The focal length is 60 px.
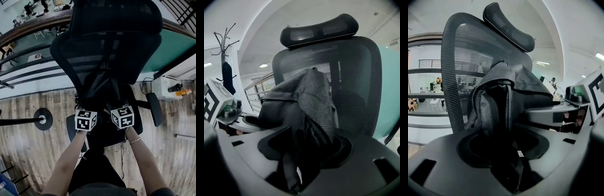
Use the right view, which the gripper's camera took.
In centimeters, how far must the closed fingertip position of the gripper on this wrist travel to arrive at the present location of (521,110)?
5.8

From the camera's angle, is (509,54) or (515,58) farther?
(515,58)

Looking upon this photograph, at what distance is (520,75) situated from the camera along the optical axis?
15.1cm

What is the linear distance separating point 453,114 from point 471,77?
0.390ft

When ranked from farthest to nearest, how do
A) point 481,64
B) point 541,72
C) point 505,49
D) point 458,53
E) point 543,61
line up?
point 541,72 > point 543,61 > point 505,49 > point 481,64 > point 458,53

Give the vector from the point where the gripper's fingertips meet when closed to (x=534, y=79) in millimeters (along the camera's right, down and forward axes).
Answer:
(78, -104, 40)

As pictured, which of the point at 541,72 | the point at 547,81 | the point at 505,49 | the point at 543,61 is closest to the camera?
the point at 505,49

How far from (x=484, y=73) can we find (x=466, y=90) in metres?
0.081

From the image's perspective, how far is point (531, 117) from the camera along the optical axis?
4.38 inches

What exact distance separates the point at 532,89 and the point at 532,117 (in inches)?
2.94

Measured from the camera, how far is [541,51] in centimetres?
306.2

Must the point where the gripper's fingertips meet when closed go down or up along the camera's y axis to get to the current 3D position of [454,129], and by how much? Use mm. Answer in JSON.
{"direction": "down", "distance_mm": 44}

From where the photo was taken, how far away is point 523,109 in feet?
0.490

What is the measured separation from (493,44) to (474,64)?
11.9 cm

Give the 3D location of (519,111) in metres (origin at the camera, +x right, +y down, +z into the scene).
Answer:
(0.034, 0.034, 0.144)

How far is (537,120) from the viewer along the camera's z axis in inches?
4.02

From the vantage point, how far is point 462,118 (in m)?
0.142

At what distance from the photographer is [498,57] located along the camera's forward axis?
0.204 metres

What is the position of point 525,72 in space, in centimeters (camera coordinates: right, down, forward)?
(5.6, -7.2, 15.4)

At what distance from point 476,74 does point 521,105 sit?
161 millimetres

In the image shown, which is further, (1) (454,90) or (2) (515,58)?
(2) (515,58)

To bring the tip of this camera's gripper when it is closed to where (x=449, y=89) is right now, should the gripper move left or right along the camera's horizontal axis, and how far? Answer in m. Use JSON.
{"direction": "left", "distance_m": 0.143}

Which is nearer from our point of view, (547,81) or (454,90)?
(454,90)

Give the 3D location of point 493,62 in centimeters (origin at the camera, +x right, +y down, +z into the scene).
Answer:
(-4.6, -13.5, 19.4)

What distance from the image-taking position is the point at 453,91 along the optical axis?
0.379 ft

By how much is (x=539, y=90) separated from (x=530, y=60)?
35.7 centimetres

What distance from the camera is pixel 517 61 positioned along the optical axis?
294mm
